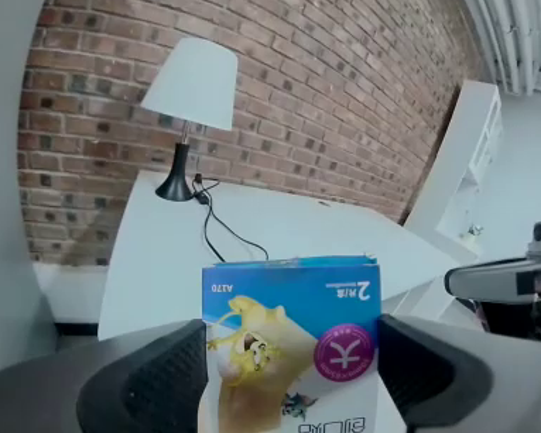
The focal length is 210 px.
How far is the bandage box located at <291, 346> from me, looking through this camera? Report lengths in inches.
Approximately 3.3 in
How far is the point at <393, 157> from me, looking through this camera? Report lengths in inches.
Approximately 46.2 in
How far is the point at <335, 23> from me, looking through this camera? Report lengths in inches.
Approximately 25.5 in
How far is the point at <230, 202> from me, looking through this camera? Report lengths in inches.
Approximately 24.7 in
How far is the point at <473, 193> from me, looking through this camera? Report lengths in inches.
Approximately 61.4 in
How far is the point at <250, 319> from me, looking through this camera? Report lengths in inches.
Approximately 3.4 in
